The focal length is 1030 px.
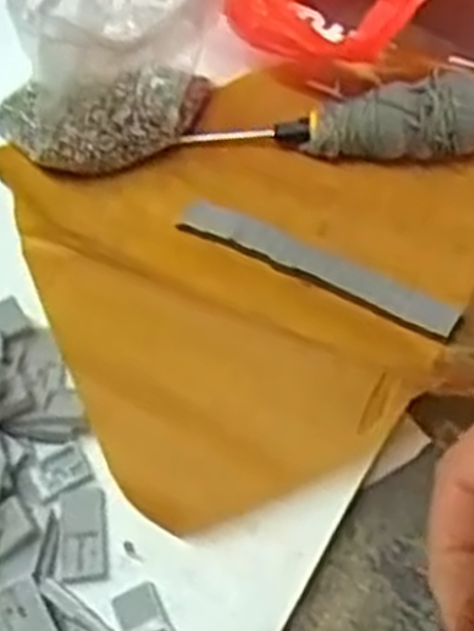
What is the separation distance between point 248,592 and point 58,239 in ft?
0.483

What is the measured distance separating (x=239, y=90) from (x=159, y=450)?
0.172 meters

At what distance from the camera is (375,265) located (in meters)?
0.365

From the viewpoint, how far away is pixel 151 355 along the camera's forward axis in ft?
1.071

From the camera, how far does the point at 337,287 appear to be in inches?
14.07

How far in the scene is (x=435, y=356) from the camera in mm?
342

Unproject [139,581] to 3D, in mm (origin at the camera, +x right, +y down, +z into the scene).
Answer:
(-29, 78, 306)

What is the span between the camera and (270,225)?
1.205 feet

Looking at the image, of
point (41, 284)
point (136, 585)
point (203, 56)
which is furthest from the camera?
point (203, 56)

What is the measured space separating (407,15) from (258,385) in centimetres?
15.1

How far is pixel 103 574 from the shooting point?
306 mm

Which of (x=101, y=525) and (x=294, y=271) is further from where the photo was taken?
(x=294, y=271)

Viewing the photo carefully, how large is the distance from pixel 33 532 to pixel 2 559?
0.039 feet

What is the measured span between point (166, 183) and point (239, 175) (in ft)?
0.092

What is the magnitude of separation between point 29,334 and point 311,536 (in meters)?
0.119

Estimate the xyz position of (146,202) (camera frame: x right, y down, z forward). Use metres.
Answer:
(-0.034, -0.042, 0.386)

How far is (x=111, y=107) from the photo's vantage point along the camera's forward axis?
39.6cm

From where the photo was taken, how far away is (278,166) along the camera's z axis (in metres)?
0.392

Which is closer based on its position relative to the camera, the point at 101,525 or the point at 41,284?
the point at 101,525

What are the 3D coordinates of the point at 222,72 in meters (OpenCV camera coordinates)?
(-0.006, -0.101, 0.427)

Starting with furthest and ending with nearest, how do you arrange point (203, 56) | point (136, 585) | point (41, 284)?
point (203, 56) > point (41, 284) > point (136, 585)

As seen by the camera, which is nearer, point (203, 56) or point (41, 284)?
point (41, 284)

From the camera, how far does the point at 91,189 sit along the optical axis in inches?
15.36
